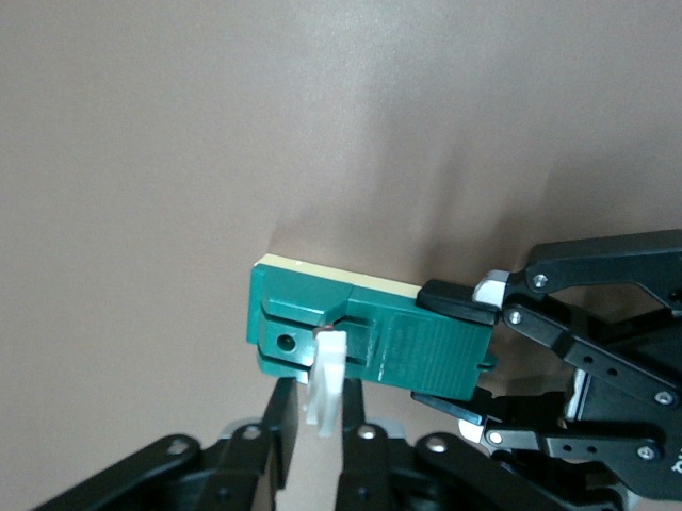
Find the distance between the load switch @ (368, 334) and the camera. Maybe 0.191 m.
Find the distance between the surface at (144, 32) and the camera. Maybe 0.205 m.
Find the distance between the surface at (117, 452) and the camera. Maybe 0.301 m.
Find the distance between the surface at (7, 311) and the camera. Maybe 0.281 m.
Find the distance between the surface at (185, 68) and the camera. Maybe 0.206 m.
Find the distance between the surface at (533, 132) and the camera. Maybe 0.183 m.
